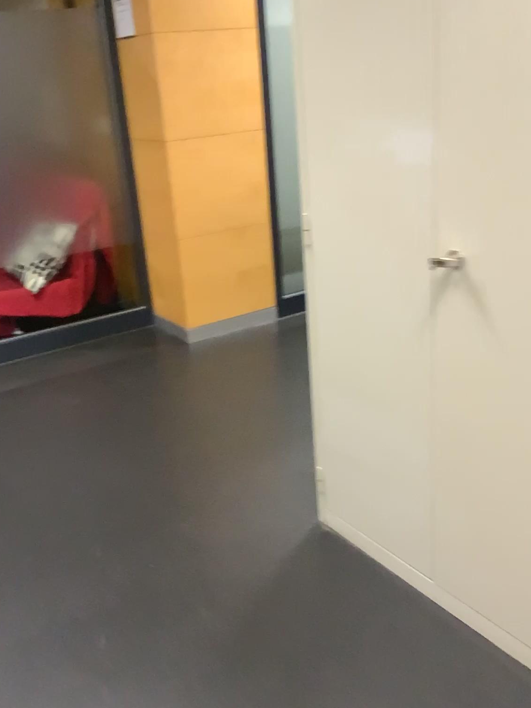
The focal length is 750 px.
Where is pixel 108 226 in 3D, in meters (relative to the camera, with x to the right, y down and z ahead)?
(-0.90, -0.73, 4.28)

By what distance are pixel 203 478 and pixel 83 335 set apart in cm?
178

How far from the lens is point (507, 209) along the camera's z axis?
4.91 ft

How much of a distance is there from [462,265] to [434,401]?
36 cm

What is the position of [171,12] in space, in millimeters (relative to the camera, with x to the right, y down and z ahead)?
(-454, -1646, 3595)

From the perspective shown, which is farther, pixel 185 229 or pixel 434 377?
pixel 185 229

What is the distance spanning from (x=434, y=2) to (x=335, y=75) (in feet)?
1.15

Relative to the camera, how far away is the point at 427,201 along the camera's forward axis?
1.68 m

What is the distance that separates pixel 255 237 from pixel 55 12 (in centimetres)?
156

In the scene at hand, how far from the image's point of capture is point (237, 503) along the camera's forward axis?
8.42 feet

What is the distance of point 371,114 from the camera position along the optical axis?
1.75 metres

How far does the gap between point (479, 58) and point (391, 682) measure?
1386 millimetres

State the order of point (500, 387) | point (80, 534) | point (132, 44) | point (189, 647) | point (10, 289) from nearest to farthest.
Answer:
point (500, 387), point (189, 647), point (80, 534), point (132, 44), point (10, 289)

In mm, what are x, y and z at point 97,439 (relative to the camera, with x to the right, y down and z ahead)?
(-692, 356, 3078)

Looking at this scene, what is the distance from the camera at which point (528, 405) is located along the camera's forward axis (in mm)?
1581

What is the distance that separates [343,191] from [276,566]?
3.62ft

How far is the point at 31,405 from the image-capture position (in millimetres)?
3450

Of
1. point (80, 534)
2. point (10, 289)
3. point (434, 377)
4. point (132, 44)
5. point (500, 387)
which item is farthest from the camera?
point (10, 289)

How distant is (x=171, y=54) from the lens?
3651 mm

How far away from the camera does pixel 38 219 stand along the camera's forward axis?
158 inches

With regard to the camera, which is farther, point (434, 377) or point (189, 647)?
point (189, 647)

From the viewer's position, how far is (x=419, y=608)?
2.00m

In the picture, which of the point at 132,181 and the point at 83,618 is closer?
the point at 83,618
